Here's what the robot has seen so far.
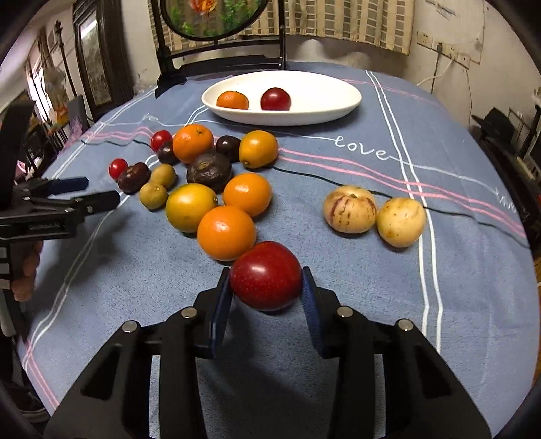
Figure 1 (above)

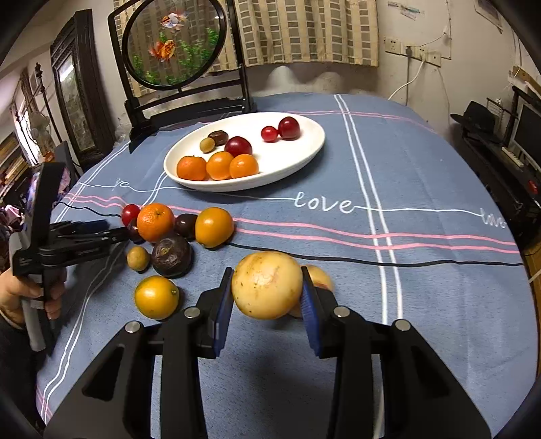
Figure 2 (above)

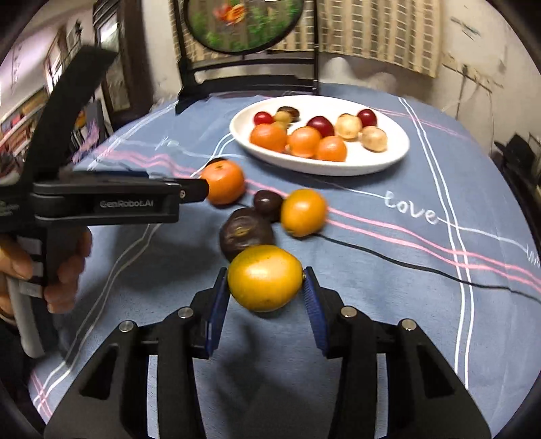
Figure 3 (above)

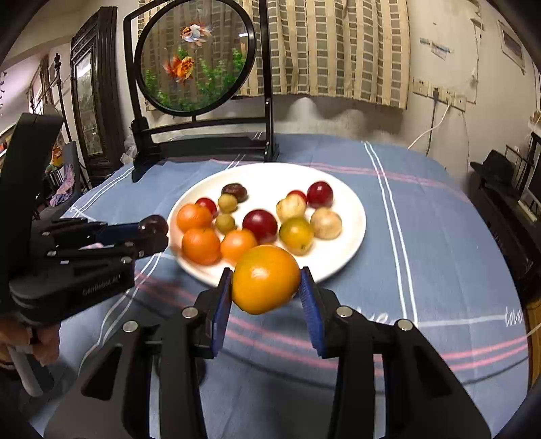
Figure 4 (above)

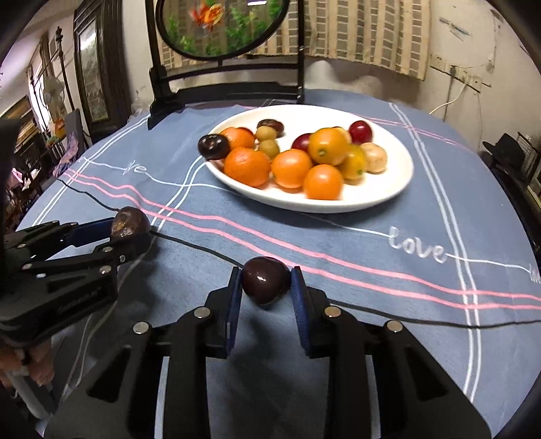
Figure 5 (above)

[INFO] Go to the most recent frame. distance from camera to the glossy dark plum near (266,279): 10.9 cm
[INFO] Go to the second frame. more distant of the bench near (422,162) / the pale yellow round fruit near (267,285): The bench
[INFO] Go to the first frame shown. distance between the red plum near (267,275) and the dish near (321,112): 19.6 cm
